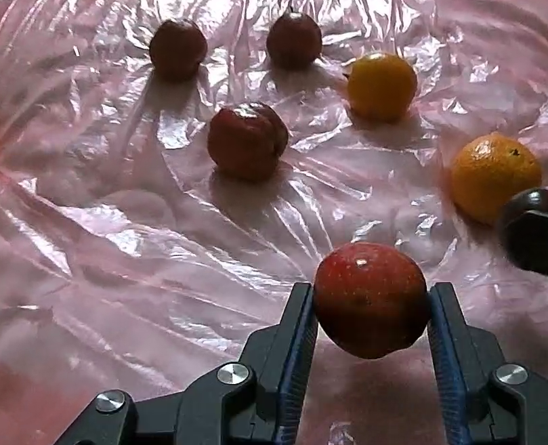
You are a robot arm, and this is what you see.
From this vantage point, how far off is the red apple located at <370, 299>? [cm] 10.1 cm or so.
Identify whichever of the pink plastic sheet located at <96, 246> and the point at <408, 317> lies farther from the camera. I'd go with the pink plastic sheet located at <96, 246>.
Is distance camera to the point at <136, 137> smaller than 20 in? yes
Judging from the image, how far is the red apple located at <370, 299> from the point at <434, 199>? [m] Approximately 0.096 m.
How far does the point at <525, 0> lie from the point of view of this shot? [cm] The point at <525, 0> sits about 30.0 cm away.
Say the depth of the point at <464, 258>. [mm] Approximately 158 mm.
